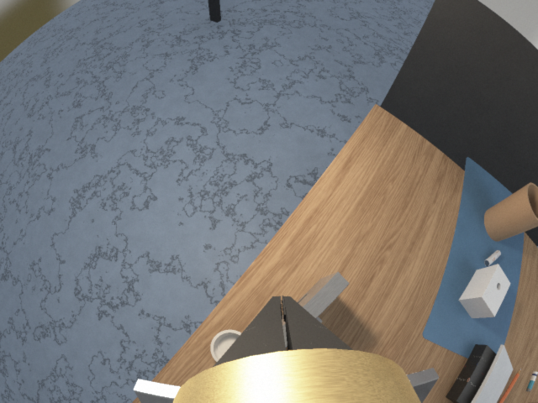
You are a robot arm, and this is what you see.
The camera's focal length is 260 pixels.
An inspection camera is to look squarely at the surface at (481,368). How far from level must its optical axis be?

about 89°

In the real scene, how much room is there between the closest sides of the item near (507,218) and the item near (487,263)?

about 2 cm

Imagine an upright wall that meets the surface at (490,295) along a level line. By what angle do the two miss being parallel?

about 90°

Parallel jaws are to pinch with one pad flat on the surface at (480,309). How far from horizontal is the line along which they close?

about 0°

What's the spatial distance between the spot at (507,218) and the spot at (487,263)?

about 9 cm

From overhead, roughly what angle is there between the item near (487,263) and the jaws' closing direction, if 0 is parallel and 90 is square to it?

about 19°

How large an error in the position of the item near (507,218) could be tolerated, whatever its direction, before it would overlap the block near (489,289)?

about 9 cm

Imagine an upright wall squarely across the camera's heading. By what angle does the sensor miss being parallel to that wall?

about 68°

